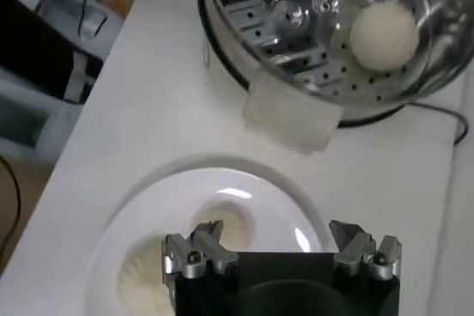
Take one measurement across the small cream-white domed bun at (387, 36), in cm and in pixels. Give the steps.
Actual size: about 7.2 cm
Edges: (349, 36), (418, 36)
Size in the image = 418 - 349 = 69 px
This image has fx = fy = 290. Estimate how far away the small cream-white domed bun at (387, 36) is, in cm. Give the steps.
Depth = focal length * actual size / size in the image = 290 * 7.2 / 69 = 30.3 cm
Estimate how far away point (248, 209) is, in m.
0.415
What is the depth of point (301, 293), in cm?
13.1
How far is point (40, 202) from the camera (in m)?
0.373
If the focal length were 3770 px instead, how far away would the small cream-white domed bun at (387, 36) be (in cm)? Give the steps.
Depth = focal length * actual size / size in the image = 3770 * 7.2 / 69 = 393.4 cm
